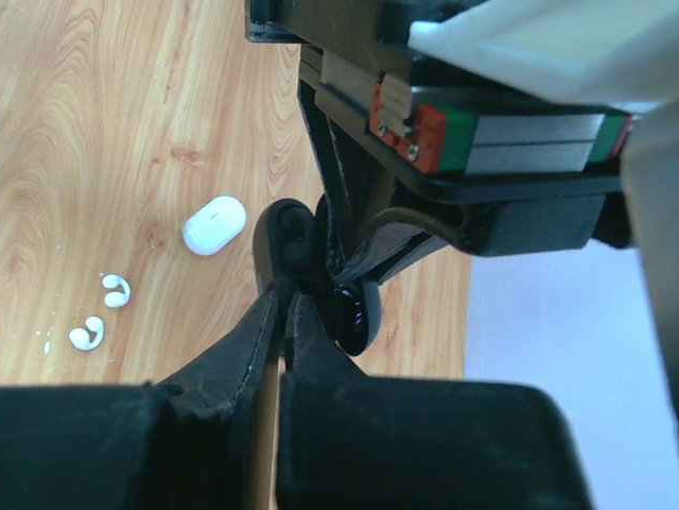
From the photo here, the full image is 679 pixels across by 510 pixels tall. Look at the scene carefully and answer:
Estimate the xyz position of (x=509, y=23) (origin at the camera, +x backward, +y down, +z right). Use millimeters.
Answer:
(-50, -25, 18)

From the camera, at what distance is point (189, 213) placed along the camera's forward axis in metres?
0.425

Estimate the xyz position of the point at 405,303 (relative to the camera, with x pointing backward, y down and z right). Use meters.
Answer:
(-0.577, 0.060, 0.080)

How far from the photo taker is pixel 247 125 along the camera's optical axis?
1.563ft

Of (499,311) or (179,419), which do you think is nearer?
(179,419)

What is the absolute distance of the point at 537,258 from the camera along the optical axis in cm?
58.5

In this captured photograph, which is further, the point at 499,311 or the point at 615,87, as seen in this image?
the point at 499,311

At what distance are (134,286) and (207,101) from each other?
0.659 feet

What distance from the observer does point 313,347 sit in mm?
96

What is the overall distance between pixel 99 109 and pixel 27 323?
0.193 meters

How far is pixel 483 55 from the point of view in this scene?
0.168 feet

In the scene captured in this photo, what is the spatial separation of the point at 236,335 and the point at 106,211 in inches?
13.14

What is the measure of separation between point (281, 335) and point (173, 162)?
360mm

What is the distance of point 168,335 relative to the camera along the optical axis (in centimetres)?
39.8

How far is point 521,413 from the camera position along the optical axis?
0.111 ft

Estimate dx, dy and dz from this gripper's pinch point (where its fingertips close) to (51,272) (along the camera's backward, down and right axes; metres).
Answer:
(-0.200, -0.003, -0.214)

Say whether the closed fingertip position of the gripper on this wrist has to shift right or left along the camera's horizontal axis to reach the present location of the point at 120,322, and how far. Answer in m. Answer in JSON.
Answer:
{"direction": "left", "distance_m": 0.168}

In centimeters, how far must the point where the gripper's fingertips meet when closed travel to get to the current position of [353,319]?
3.6

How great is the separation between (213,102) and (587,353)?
0.473 m

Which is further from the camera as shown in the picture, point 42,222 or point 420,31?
point 42,222

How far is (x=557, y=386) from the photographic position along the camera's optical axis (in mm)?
525

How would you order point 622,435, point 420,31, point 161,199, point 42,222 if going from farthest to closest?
point 622,435 > point 161,199 > point 42,222 > point 420,31

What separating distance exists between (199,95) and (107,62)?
0.292 feet

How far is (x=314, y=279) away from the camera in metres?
0.178

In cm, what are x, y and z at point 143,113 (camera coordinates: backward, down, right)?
(-41.1, -13.3, -18.4)

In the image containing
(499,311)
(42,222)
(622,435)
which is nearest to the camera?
(42,222)

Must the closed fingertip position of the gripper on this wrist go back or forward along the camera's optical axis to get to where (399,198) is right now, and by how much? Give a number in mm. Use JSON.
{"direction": "back", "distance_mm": 52}
